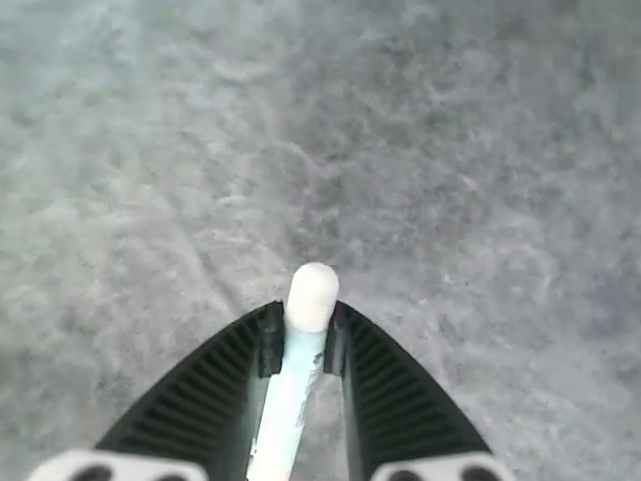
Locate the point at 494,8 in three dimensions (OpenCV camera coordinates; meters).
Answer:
(0.043, -0.057, 0.116)

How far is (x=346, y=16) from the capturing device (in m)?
0.123

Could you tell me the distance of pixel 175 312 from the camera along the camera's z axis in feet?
0.526

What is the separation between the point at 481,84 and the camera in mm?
122

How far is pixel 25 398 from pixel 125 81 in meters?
0.130

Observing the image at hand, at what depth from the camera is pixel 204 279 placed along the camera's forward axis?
0.154 metres

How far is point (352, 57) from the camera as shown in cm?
12.6

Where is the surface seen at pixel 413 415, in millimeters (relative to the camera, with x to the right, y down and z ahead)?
(18, 34, 91)

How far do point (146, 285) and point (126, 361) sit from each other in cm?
3.2

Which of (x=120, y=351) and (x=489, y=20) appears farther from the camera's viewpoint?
(x=120, y=351)

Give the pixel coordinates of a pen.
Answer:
[310,294]

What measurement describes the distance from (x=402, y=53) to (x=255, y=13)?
41mm

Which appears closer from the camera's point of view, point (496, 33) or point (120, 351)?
point (496, 33)

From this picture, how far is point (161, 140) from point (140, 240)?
34mm

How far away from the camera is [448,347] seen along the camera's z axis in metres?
0.147

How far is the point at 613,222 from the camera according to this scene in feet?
0.418

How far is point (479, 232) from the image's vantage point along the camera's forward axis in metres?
0.134
